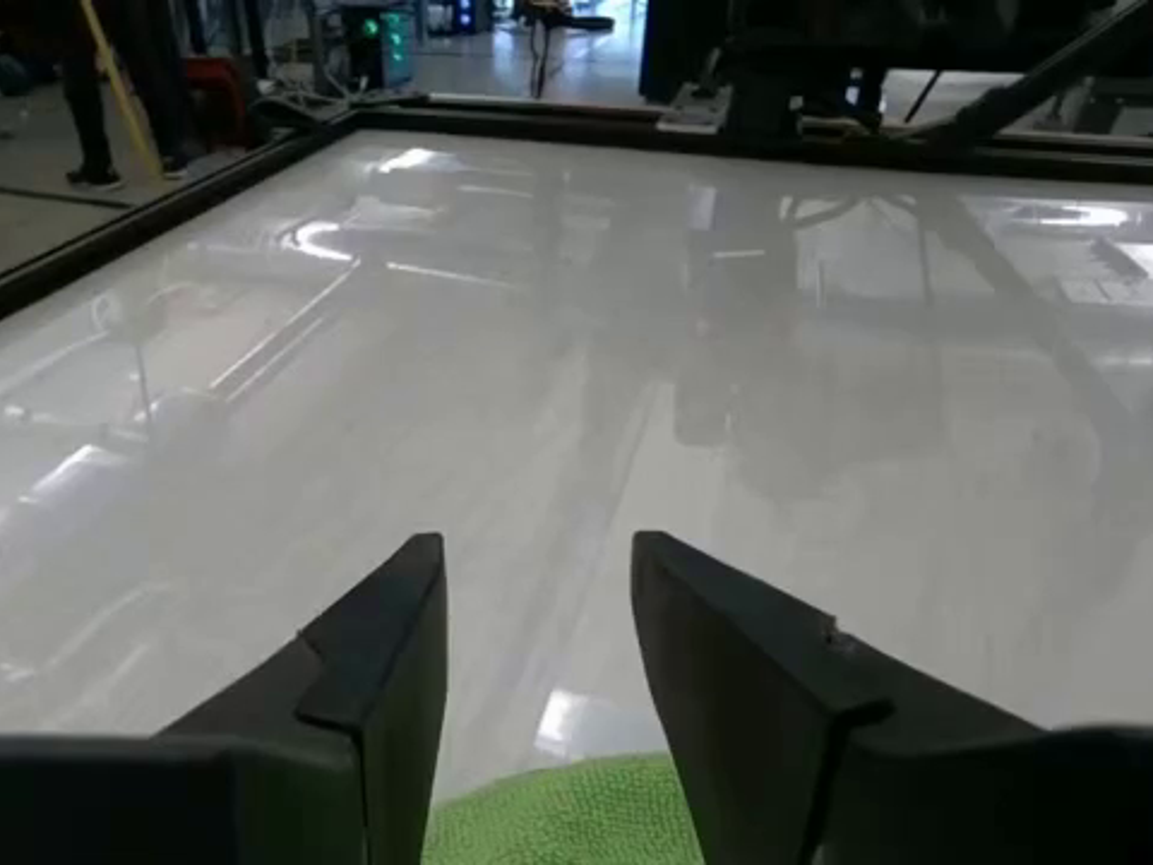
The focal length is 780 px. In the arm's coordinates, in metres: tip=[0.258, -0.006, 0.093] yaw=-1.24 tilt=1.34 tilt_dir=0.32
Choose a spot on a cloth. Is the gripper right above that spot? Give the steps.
Cloth: pixel (592, 813)
Going straight down, the gripper lands: below the picture
Error right in the picture ≈ 0.021 m
Error up in the picture ≈ 0.020 m
Picture right, in the arm's axes = (cos(yaw), sin(yaw)) = (cos(-1.24), sin(-1.24)) = (0.325, -0.946)
Picture up, in the arm's axes = (-sin(yaw), cos(yaw)) = (0.946, 0.325)
Move = error right * picture right + error up * picture up = 0.021 * (0.325, -0.946) + 0.020 * (0.946, 0.325) = (0.026, -0.013) m
New position = tip + move = (0.258, -0.006) + (0.026, -0.013) = (0.284, -0.019) m
Distance to move = sqrt(0.026^2 + (-0.013)^2) = 0.029 m
Lined up (within 0.02 m)? 0.029 >= 0.02, so no
